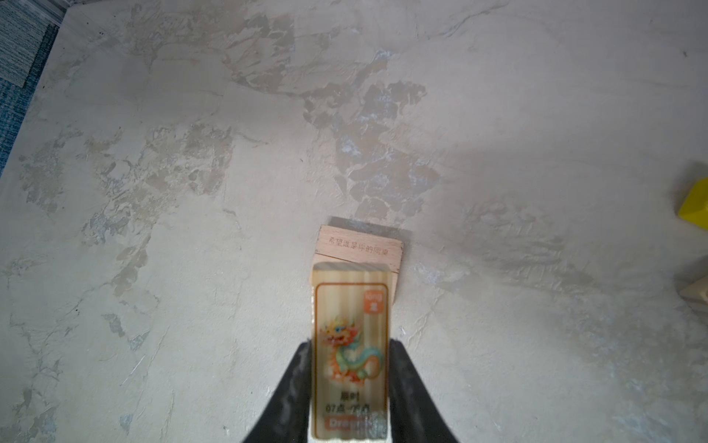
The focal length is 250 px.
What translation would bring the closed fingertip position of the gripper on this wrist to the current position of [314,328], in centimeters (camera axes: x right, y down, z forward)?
(-1.2, -1.4, -0.5)

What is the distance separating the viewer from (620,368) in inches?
6.58

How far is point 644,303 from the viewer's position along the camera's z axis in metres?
0.17

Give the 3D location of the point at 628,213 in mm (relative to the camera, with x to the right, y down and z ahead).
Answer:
(205, -3, 183)

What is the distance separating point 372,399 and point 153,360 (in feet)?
0.97

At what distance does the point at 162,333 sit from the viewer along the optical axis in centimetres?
26.0

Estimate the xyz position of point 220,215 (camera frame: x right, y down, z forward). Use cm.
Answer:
(-14.1, -0.2, 27.2)

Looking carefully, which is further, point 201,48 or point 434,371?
point 201,48

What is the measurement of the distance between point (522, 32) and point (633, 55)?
85 millimetres

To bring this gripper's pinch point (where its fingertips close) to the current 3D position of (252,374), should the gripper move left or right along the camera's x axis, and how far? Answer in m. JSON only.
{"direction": "left", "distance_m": 0.089}

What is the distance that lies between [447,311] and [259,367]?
173 millimetres

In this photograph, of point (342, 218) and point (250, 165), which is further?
point (250, 165)

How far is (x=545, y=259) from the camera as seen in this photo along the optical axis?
19.0cm

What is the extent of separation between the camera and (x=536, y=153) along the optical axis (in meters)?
0.21

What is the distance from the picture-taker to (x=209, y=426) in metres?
0.23

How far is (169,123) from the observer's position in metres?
0.32

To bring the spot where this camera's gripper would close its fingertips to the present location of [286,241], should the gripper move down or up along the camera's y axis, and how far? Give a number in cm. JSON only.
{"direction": "up", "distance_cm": 2.8}

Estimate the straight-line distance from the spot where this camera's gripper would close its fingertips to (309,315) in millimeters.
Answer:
140

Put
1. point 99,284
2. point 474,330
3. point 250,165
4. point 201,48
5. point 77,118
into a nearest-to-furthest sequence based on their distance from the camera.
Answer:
point 474,330, point 250,165, point 99,284, point 201,48, point 77,118

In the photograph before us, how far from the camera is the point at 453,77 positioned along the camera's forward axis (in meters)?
0.24

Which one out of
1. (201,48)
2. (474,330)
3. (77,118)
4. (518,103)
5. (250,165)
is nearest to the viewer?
(474,330)

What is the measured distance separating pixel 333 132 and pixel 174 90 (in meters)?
0.24

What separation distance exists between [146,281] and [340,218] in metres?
0.23

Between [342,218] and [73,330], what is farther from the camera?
[73,330]

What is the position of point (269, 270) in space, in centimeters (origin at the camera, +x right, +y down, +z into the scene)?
(-7.9, 4.8, 24.5)

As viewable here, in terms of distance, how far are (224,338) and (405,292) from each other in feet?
0.59

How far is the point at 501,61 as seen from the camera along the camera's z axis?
22.9 centimetres
